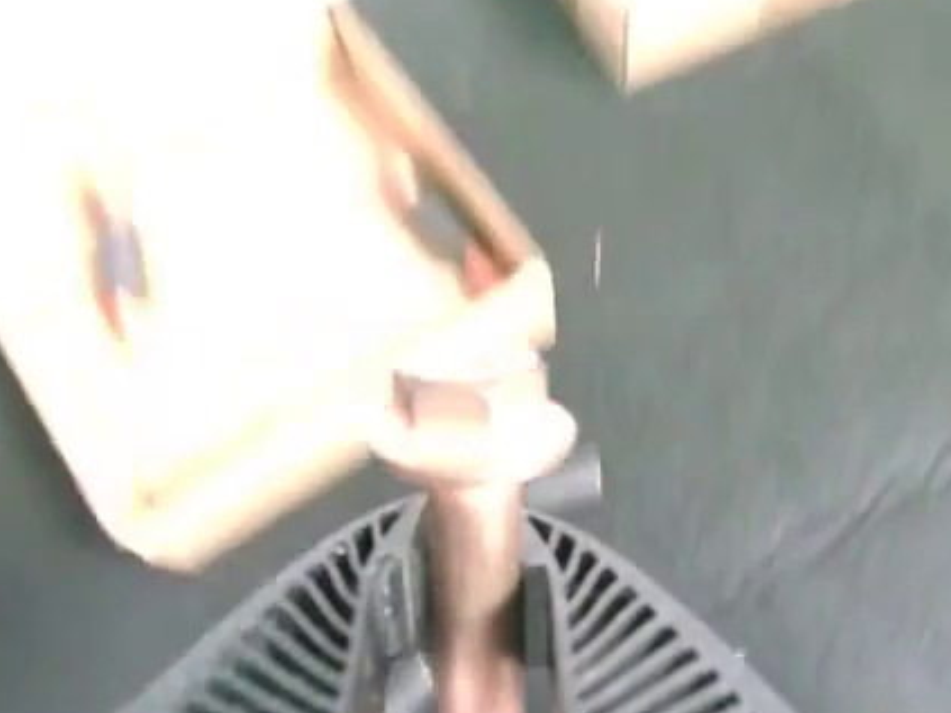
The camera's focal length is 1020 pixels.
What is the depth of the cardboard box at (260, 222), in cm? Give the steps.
Physical size ≈ 18.0 cm
Edges: (18, 377), (433, 112)
Size in the image = √((433 - 18)² + (377 - 112)²) = 492 px
Depth = focal length × physical size / size in the image = 1020 × 18.0 / 492 = 37.3 cm
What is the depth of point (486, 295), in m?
0.396
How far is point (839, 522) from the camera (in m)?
0.358
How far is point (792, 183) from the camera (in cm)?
40.5
